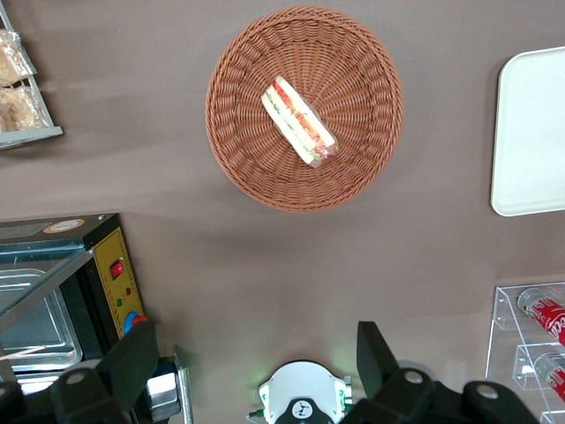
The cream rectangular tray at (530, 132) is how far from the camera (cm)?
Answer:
Approx. 56.1 cm.
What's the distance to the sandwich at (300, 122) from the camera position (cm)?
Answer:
Approx. 46.7 cm.
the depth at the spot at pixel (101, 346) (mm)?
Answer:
Approx. 563 mm.
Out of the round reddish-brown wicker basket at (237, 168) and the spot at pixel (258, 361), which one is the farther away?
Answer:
The spot at pixel (258, 361).
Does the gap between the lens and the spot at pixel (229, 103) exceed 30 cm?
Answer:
Yes.
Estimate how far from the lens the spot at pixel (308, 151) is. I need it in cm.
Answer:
Approx. 45.4 cm.
